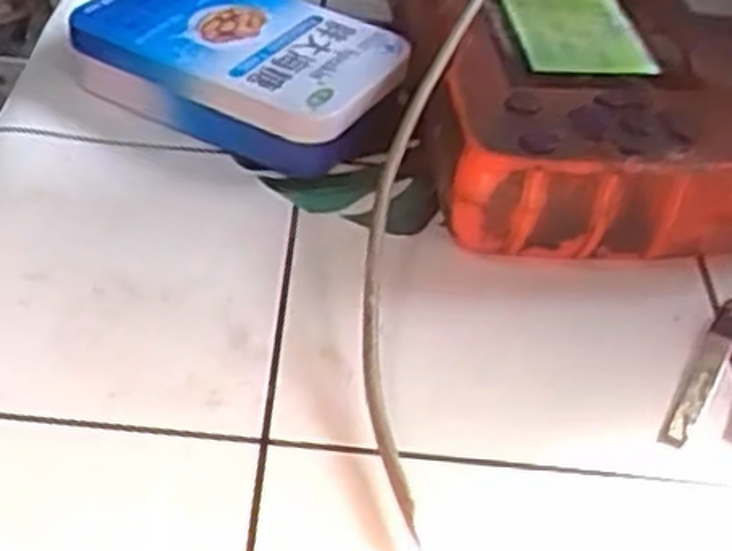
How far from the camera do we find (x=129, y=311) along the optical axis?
269 mm

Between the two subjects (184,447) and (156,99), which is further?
(156,99)

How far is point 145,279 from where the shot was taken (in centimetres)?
27.9

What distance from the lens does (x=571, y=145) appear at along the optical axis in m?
0.28

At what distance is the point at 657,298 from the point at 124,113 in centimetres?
17.8

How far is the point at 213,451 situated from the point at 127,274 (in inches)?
2.55

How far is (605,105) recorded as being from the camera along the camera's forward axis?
30.1cm

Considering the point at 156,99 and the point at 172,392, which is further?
the point at 156,99

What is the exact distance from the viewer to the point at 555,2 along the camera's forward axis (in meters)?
0.35

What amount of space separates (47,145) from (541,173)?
15.7 centimetres

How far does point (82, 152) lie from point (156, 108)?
0.03m

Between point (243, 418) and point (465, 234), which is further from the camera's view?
point (465, 234)

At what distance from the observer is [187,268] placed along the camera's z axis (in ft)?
0.93

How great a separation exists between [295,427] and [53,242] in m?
0.10

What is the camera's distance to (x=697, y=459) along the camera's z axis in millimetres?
250

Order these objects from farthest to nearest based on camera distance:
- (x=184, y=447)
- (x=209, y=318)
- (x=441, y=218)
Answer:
(x=441, y=218) → (x=209, y=318) → (x=184, y=447)

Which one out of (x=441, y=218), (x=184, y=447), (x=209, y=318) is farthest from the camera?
(x=441, y=218)

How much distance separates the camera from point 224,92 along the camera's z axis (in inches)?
12.35

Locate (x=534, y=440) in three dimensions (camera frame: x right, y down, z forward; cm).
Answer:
(4.0, 4.0, 25.0)

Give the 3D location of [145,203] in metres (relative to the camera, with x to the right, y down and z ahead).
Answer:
(-0.066, -0.022, 0.306)

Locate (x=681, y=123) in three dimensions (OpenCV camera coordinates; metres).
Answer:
(0.086, -0.041, 0.295)

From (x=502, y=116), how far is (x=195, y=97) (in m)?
0.10

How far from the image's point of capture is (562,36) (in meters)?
0.33
